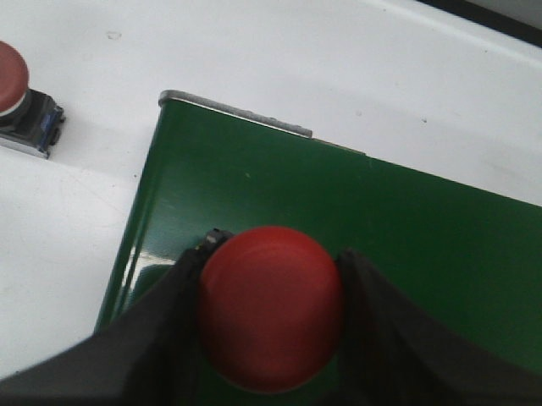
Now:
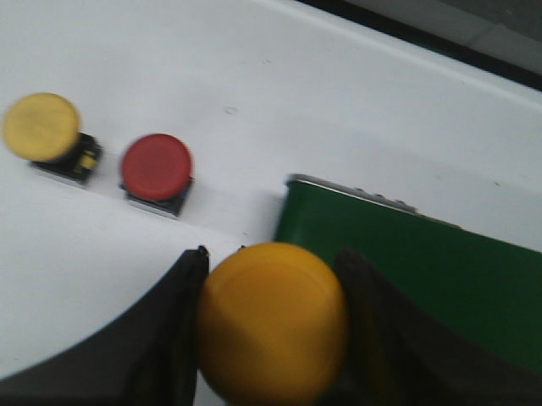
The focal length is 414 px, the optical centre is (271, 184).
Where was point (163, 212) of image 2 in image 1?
[28, 148]
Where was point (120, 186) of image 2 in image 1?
out of view
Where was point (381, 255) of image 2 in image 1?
[269, 184]
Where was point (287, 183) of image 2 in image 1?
[160, 102]
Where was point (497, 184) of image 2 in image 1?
[423, 120]
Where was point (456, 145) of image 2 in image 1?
[379, 78]
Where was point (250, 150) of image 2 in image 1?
[140, 81]
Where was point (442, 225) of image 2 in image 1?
[342, 150]
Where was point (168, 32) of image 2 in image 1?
out of view
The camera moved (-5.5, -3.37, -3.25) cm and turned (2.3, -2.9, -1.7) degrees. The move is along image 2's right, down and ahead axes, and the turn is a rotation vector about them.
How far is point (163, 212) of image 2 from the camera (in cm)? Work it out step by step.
In image 1: (28, 148)
Lens distortion: small
With the camera's turn undone = (28, 148) rotated by (-2.3, 2.9, 1.7) degrees = (57, 159)
Shift in x = 57 − 163 = -106 px
Pixels from centre = 57 − 271 = -214 px
Depth = (focal length × move right − pixels from centre × move ahead) ÷ shift = (414 × (-5.5) − (-214) × (-3.25)) ÷ (-106) = (-2277 − 695.5) ÷ (-106) = -2972.5 ÷ (-106) = 28.0 cm
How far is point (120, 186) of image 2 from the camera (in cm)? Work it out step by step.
In image 1: out of view, so can't triangulate
Estimated depth ≈ 28.8 cm
